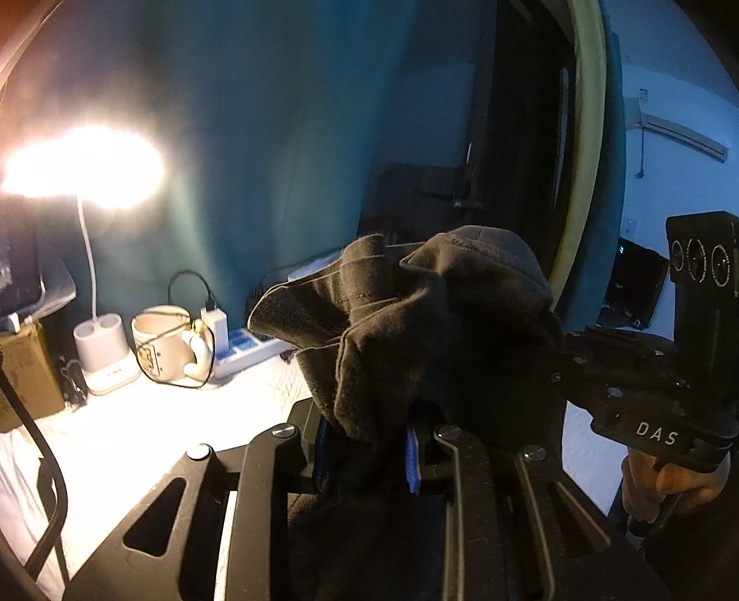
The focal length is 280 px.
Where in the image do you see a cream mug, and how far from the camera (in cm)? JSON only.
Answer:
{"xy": [166, 345], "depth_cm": 30.7}

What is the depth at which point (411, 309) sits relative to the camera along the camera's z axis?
9.5 cm

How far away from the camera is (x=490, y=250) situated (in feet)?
0.396

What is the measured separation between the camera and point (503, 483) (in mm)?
62

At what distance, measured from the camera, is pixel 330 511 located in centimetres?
8.3

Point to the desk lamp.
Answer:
(83,166)

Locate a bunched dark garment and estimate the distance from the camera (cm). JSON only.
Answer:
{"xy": [415, 323], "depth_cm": 9.5}

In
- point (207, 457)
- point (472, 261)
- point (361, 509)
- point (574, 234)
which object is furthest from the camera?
point (574, 234)

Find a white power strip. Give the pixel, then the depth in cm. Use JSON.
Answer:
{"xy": [250, 349], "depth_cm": 40.8}

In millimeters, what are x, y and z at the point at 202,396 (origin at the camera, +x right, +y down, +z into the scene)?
(-224, 124, 323)

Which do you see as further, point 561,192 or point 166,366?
point 561,192

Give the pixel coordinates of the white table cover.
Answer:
(139, 439)

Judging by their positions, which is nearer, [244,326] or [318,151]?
[318,151]

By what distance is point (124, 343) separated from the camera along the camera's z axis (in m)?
0.317

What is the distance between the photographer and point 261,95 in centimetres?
25.8

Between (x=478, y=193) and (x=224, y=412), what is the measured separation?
2.533ft

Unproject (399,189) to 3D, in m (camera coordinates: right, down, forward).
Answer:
(0.074, -0.265, 0.608)

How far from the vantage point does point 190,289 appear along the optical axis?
368 millimetres

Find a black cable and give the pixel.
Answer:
(210,298)

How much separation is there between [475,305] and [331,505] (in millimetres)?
103

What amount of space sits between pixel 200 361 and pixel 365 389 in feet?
1.081

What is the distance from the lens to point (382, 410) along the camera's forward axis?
0.090 m

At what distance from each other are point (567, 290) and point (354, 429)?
1.140 m
